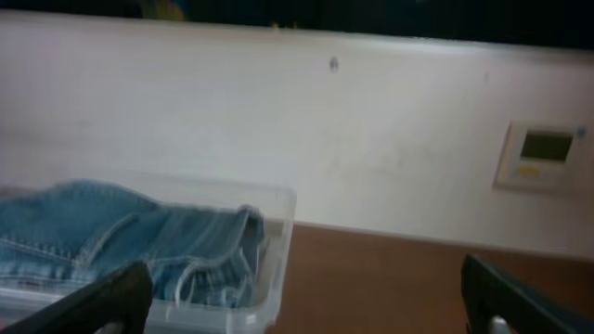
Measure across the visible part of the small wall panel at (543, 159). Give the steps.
True size ≈ 13.1 cm
Endpoints: (541, 191), (546, 124)
Size in the image = √((546 - 541)² + (191 - 124)²) = 67 px
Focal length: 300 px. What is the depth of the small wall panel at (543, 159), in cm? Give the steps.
Depth = focal length × true size / size in the image = 300 × 13.1 / 67 = 58.7 cm
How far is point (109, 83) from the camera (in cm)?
63.6
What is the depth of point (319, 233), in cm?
62.8
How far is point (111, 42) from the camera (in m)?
0.614
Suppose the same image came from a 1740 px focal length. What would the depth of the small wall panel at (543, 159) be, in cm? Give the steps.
Depth = focal length × true size / size in the image = 1740 × 13.1 / 67 = 340.2 cm
